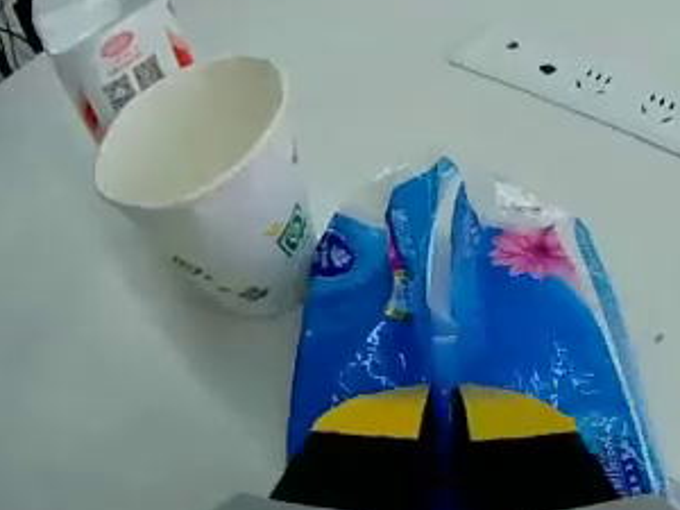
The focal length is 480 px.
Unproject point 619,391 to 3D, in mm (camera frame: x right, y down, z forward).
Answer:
(79, 43, 119)

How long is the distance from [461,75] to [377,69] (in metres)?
0.06

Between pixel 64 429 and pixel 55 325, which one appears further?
pixel 55 325

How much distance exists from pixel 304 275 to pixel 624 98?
209 mm

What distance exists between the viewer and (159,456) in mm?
175

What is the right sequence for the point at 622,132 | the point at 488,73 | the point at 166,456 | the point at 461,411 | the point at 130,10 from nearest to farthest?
the point at 461,411 → the point at 130,10 → the point at 166,456 → the point at 622,132 → the point at 488,73

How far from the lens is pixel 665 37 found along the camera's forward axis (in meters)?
0.26

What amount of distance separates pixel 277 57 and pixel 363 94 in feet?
0.29

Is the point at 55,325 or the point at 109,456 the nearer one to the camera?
the point at 109,456

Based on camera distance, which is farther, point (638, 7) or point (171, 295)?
point (638, 7)

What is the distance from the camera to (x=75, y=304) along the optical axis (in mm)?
229

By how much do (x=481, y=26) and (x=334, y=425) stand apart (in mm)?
303

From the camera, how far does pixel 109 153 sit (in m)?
0.16

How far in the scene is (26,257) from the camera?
0.847ft

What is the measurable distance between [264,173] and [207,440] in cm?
10.8

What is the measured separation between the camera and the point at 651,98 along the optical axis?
0.23 m

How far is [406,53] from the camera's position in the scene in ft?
0.98

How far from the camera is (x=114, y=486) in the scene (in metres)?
0.17

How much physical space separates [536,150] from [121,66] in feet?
0.65

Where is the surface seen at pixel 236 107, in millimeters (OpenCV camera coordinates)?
(-42, -57, 181)

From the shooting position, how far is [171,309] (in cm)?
21.6

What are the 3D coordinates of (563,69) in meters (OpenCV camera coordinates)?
(0.139, -0.115, 0.260)

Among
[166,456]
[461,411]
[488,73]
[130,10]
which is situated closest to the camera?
[461,411]
